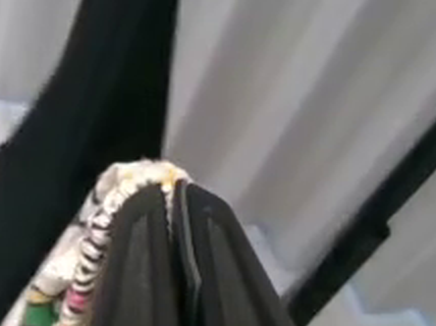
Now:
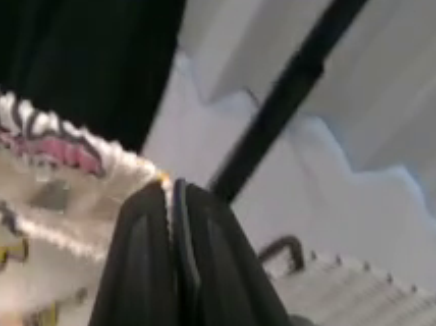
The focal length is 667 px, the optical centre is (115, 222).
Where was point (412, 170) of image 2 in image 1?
[425, 316]
